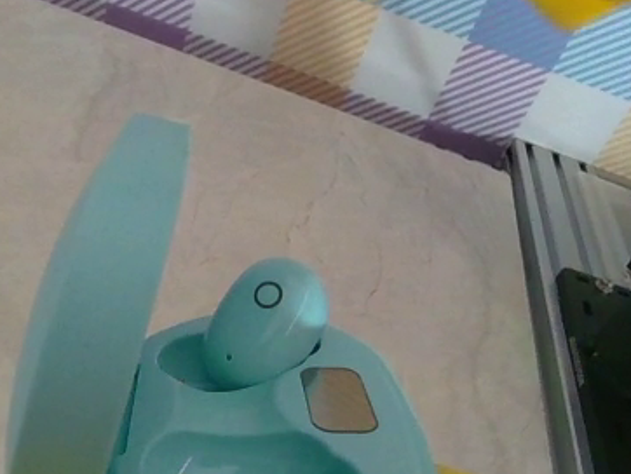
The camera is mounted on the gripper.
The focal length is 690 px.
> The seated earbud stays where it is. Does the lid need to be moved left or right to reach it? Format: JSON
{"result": "right"}
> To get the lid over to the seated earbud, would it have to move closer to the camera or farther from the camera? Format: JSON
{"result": "farther"}
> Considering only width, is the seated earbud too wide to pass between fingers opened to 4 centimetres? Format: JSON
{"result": false}
